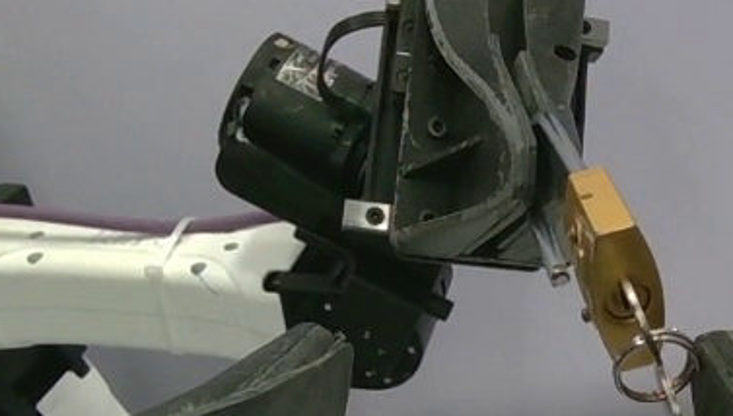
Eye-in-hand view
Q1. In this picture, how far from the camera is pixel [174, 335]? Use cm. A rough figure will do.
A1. 43 cm

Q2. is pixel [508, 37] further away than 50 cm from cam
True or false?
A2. false

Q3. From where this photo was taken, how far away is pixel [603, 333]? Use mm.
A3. 142 mm

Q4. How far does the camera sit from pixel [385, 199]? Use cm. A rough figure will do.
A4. 29 cm

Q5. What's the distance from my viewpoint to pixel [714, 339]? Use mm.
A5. 129 mm

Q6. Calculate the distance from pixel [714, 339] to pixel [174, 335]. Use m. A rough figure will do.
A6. 0.34 m

